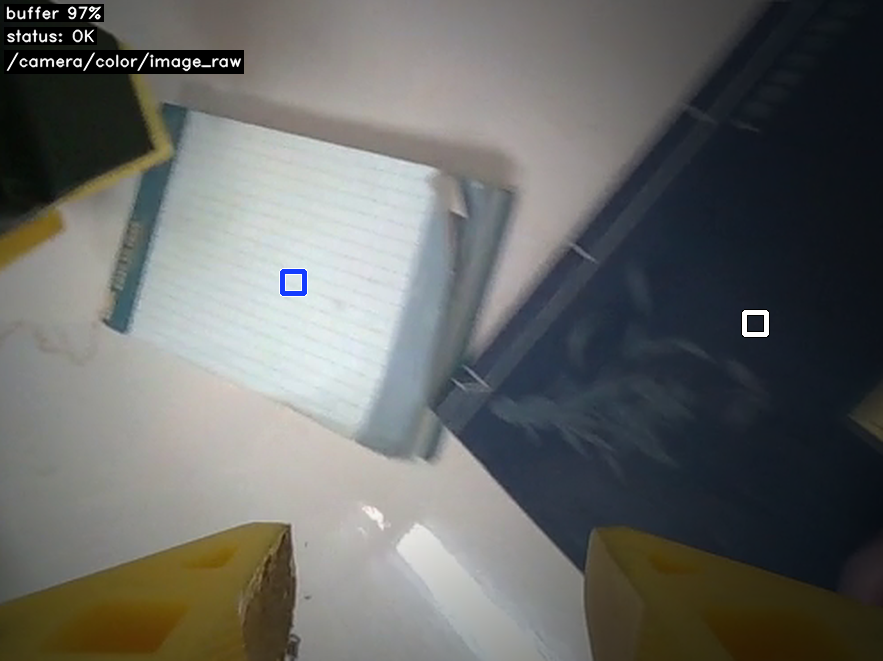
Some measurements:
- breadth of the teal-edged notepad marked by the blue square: 0.09 m
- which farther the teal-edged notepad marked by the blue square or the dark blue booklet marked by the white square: the teal-edged notepad
